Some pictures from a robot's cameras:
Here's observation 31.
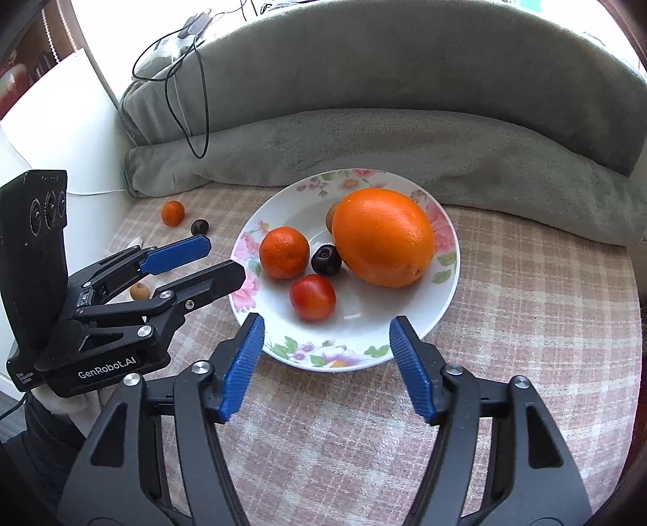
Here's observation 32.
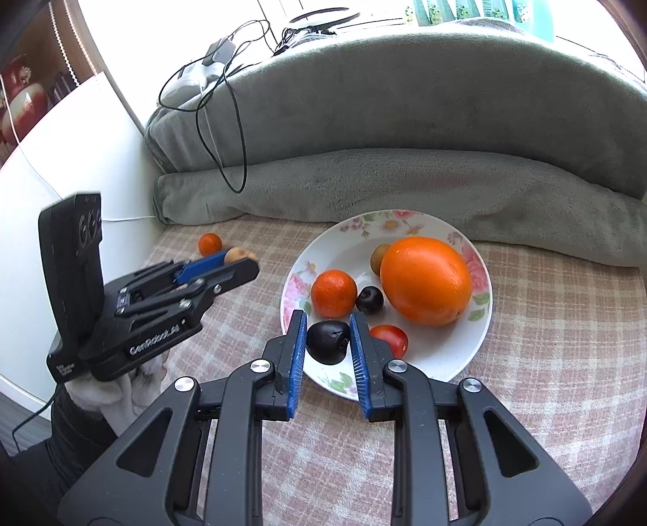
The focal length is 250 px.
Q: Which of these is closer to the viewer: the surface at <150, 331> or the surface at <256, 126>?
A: the surface at <150, 331>
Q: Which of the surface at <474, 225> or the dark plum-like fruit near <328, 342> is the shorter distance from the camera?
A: the dark plum-like fruit near <328, 342>
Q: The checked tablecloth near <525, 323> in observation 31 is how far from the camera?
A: 14.0 cm
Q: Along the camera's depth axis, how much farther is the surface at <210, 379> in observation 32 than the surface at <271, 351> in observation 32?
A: 13.3 cm
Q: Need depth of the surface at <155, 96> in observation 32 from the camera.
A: 36.7 cm
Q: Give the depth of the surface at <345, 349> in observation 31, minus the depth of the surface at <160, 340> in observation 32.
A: 3.9 cm
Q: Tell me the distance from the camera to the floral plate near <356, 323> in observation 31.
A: 16.8 cm
